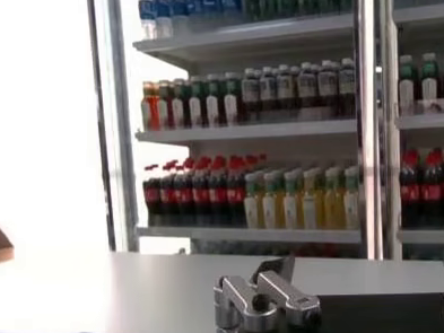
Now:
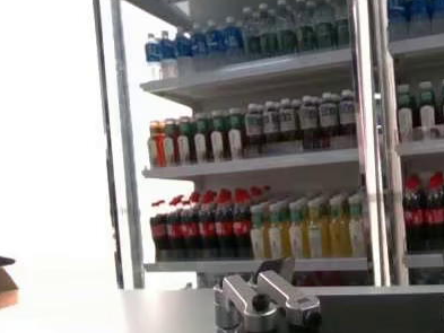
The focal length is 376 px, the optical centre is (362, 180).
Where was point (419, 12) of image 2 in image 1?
out of view
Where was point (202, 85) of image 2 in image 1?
[198, 46]
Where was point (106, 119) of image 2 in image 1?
[98, 78]
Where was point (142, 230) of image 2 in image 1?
[137, 193]
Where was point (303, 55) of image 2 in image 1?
[304, 20]
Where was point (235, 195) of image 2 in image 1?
[230, 163]
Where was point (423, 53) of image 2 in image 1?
[428, 23]
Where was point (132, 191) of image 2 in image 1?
[126, 154]
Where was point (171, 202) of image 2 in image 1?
[164, 167]
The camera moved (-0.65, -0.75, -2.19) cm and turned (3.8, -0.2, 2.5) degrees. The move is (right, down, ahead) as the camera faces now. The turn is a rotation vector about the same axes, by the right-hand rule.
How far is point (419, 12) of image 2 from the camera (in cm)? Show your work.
In image 1: out of view, so can't triangulate
Depth ≈ 123.8 cm
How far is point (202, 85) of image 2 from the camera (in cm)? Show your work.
In image 1: (198, 46)
Lens distortion: small
Corrected for the turn = (198, 46) rotated by (-3.8, 0.2, -2.5) degrees = (198, 81)
Parallax in x = 198 − 202 = -4 px, too small to triangulate
Depth ≈ 142.7 cm
